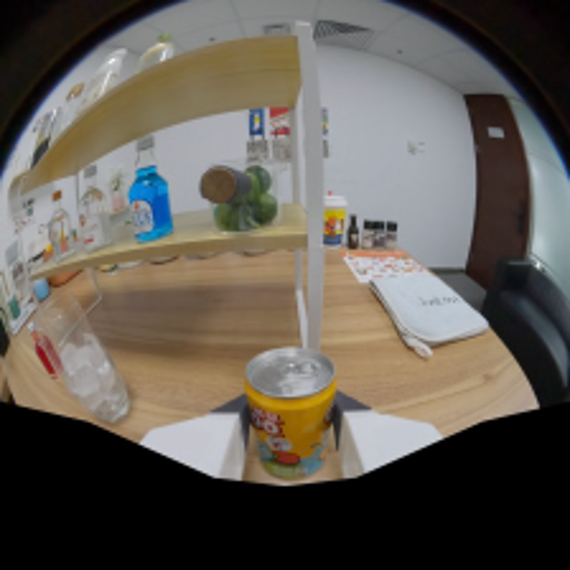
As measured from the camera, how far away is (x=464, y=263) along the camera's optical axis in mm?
2118

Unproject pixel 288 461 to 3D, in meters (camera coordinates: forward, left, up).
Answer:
(0.105, -0.002, -0.108)

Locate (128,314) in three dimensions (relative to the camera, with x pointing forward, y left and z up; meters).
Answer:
(0.344, 0.298, -0.053)

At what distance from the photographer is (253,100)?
211 mm

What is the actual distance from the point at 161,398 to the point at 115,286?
1.384ft

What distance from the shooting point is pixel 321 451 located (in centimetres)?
11.3

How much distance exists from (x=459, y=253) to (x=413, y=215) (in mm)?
901

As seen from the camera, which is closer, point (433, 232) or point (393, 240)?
point (393, 240)

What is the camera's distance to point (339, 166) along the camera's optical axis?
5.585 feet

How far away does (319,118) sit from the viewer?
0.356ft

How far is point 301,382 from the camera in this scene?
10.0 centimetres

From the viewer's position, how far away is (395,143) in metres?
1.562

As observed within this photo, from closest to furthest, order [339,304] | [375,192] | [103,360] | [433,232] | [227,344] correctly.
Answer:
[103,360], [227,344], [339,304], [375,192], [433,232]

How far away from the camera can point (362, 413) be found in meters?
0.089

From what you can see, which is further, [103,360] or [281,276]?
[281,276]

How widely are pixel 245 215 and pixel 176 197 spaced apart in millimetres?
2051

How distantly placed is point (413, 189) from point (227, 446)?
92.69 inches

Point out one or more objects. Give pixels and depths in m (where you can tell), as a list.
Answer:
- white cloth bag (426, 309): 0.298 m
- yellow drink can (291, 413): 0.091 m
- dark chair (535, 319)
- wooden table (230, 332): 0.307 m
- blue bottle (151, 199): 0.150 m
- clear glass (80, 360)
